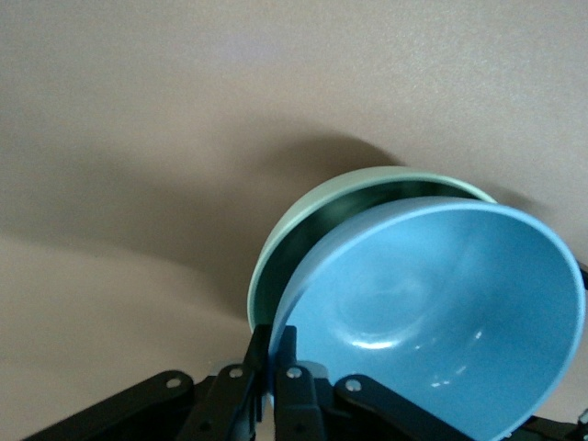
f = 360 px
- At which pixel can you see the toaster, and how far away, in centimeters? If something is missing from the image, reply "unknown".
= unknown
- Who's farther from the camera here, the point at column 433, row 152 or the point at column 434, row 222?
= point at column 433, row 152
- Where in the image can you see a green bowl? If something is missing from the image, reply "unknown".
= column 302, row 215
